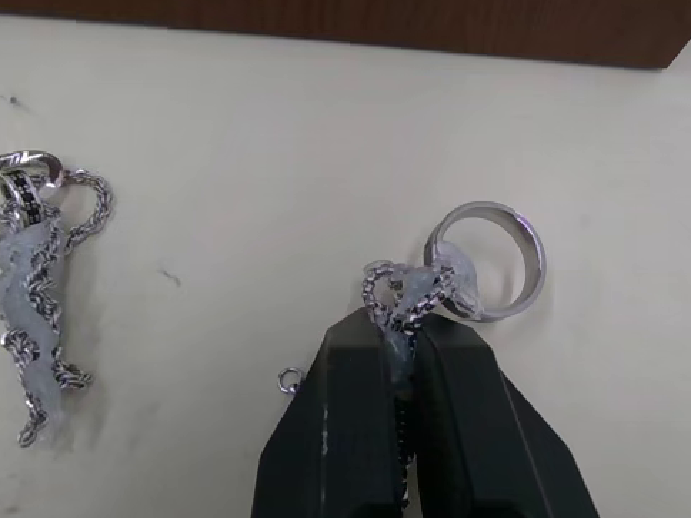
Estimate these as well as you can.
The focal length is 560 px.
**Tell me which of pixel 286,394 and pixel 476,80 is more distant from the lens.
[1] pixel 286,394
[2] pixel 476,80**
[2]

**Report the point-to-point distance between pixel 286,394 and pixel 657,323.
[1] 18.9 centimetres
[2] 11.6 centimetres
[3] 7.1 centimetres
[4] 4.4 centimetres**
[3]

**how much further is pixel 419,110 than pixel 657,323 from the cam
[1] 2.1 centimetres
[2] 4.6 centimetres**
[1]

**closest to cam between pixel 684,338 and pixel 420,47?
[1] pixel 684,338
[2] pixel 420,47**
[1]

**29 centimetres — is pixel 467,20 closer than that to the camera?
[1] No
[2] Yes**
[2]

